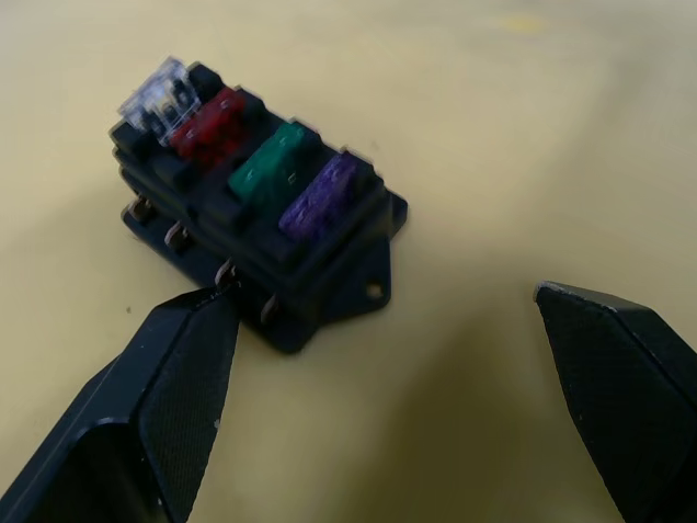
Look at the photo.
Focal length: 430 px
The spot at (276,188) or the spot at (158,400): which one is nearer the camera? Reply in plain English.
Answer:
The spot at (158,400), it seems.
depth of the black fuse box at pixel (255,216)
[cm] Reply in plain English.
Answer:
Somewhere near 9.6 cm.
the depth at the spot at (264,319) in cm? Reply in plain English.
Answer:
It's roughly 10.3 cm from the lens.
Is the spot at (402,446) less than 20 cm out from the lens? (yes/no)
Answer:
Yes
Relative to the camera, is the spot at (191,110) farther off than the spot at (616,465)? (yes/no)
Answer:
Yes
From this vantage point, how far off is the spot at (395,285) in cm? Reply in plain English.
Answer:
About 11.6 cm from the camera.
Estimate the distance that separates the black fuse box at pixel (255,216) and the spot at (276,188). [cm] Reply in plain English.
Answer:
Best guess: 0.8 cm.
